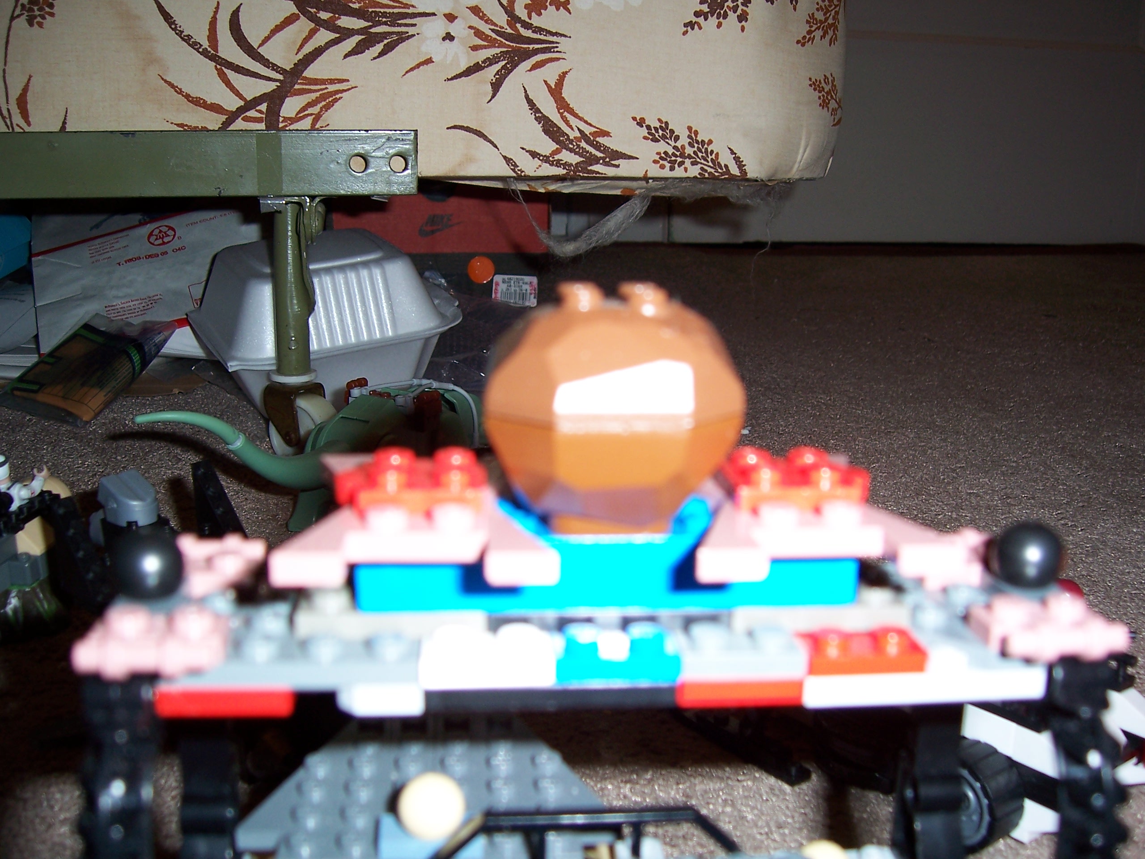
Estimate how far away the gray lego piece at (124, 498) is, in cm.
36.2
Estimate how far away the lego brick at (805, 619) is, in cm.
16.2
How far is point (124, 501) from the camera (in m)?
0.357
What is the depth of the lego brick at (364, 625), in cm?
15.5
